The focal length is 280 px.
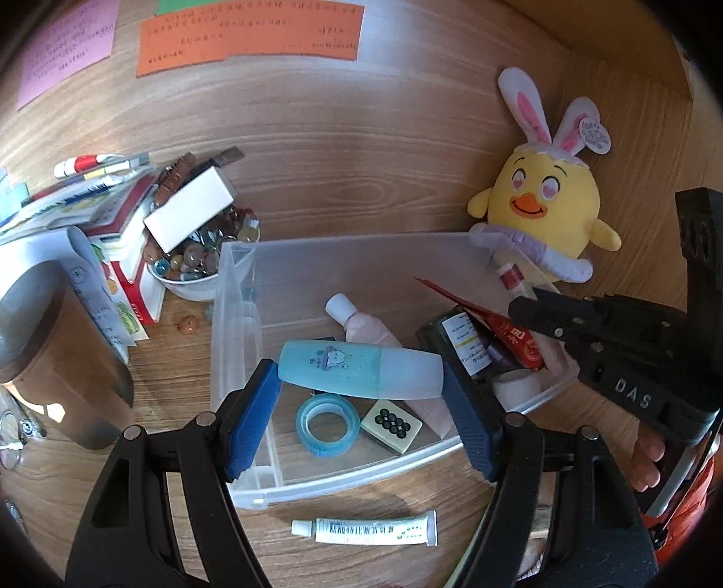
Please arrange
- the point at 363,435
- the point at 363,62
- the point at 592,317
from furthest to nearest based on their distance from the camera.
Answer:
the point at 363,62 → the point at 363,435 → the point at 592,317

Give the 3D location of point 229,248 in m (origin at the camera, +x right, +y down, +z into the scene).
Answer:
(-0.090, -0.031, 0.173)

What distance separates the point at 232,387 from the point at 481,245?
241 millimetres

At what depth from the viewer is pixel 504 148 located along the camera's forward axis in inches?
12.46

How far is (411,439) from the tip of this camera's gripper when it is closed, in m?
0.069

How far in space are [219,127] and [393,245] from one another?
0.196 meters

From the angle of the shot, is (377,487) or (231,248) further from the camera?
(231,248)

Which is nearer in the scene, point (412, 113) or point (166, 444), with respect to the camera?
point (166, 444)

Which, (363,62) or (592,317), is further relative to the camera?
(363,62)

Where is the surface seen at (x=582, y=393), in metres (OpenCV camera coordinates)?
(0.228, 0.103, 0.206)

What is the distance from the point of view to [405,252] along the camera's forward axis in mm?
229

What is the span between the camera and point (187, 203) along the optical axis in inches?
6.80

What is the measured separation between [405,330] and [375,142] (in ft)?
0.647

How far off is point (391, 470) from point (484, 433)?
1.77 inches

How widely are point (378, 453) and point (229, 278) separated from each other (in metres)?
0.148

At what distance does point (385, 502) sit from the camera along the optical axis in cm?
13.8

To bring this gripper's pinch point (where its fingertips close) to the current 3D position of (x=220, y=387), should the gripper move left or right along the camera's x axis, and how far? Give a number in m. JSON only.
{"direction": "left", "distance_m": 0.061}

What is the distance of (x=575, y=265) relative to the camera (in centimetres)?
23.6

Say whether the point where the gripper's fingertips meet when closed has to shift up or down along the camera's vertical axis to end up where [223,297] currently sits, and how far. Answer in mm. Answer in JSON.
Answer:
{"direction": "up", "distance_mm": 33}

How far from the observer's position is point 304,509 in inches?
5.06

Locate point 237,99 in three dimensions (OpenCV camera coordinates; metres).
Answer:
(-0.112, -0.175, 0.188)

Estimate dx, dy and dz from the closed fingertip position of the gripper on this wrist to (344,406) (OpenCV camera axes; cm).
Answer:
(-1.0, 3.6, 3.4)

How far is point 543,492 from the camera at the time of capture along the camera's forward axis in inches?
5.40

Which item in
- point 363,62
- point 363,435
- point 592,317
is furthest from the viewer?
point 363,62

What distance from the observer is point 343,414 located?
0.165 meters

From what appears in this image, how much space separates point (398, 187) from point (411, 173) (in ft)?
0.077

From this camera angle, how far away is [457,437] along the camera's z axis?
105mm
